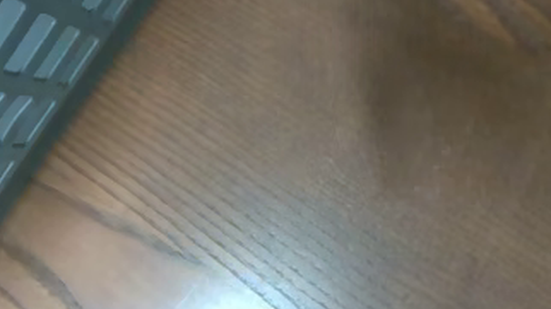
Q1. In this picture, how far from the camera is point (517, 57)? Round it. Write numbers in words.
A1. twenty-eight centimetres

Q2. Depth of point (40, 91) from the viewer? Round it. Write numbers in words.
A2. twenty-five centimetres

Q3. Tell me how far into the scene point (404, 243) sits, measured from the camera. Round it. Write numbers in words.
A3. twenty-eight centimetres

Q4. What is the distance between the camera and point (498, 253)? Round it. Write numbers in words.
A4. twenty-eight centimetres

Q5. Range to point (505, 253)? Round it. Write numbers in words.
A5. twenty-eight centimetres

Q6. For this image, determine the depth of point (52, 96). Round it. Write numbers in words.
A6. twenty-seven centimetres

